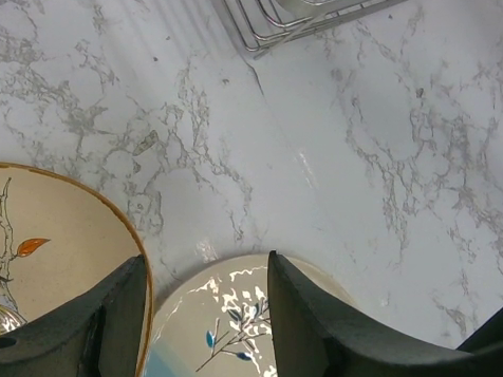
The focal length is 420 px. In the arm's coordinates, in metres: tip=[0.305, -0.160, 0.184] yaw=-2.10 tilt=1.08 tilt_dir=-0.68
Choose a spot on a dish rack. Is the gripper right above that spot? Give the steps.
Dish rack: at (305, 5)
Spot straight below the gripper: (149, 277)
Gap right in the image ≈ 0.079 m
Gap up in the image ≈ 0.162 m
Image right, in the arm's axes = (cos(yaw), sin(yaw)) = (cos(-2.10), sin(-2.10)) = (-0.505, -0.863)
Image up, in the arm's axes = (-sin(yaw), cos(yaw)) = (0.863, -0.505)
Move = gap right · image right + gap up · image up = 0.079 · (-0.505, -0.863) + 0.162 · (0.863, -0.505) = (0.100, -0.150) m
New position = tip + move = (0.305, -0.160) + (0.100, -0.150) = (0.405, -0.310) m
Length of the move = √(0.100² + (-0.150)²) = 0.180 m
Lined up (within 0.02 m)? 0.180 ≥ 0.02, so no
